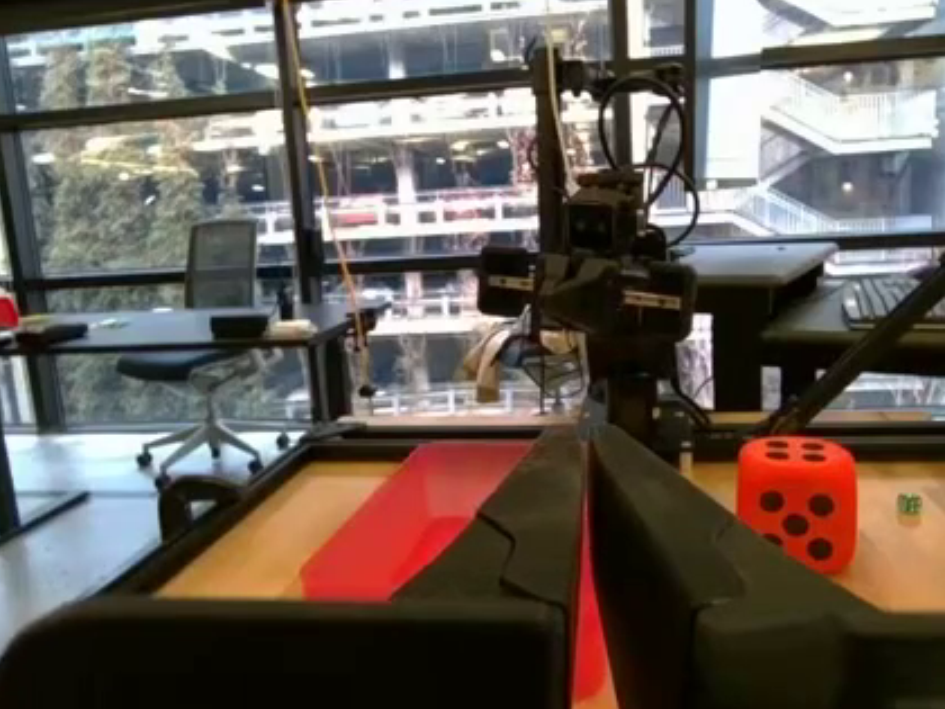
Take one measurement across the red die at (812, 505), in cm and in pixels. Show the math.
Actual span ≈ 6.8 cm
Edge pixels: (736, 505), (856, 505)
Span in pixels = 856 − 736 = 120 px
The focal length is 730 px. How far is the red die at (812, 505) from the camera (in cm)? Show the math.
Depth = focal length × actual span / span in pixels = 730 × 6.8 / 120 = 41.4 cm
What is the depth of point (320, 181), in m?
2.64
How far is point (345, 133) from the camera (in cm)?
260.1
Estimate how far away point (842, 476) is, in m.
0.43
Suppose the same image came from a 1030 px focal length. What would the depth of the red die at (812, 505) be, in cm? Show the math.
Depth = focal length × actual span / span in pixels = 1030 × 6.8 / 120 = 58.4 cm
